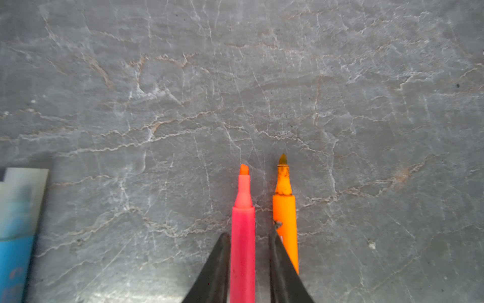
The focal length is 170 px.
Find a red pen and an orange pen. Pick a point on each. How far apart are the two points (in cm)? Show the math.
Red pen: at (242, 248), depth ≈ 9.9 cm
Orange pen: at (283, 199), depth ≈ 11.1 cm
Offset in the image plane ≈ 3.5 cm
Depth offset = 11.1 − 9.9 = 1.2 cm
Straight-line distance = √(offset in the image plane² + depth offset²) = √(3.5² + 1.2²) = 3.7 cm
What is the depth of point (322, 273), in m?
0.119
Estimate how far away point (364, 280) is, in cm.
12.2
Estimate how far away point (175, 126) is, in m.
0.123
